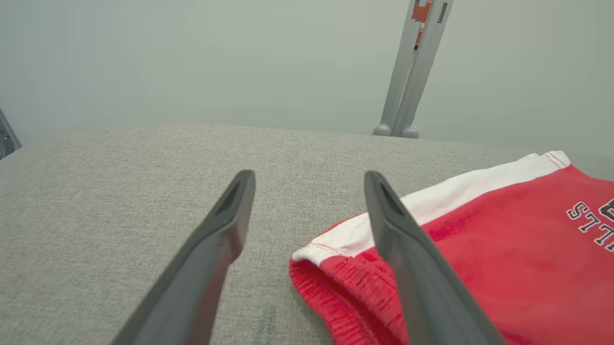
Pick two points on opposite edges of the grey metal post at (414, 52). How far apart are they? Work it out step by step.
True size ≈ 7.8 cm
Endpoints: (398, 48), (434, 57)
Size in pixels = √((434 - 398)² + (57 - 48)²) = 37 px
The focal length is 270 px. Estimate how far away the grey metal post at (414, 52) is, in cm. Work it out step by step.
Distance = focal length × true size / size in pixels = 270 × 7.8 / 37 = 56.9 cm
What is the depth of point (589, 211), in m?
0.212
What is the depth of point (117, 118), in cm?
65.9
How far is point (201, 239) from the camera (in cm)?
7.1
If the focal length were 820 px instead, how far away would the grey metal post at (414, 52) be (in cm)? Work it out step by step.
Distance = focal length × true size / size in pixels = 820 × 7.8 / 37 = 172.9 cm
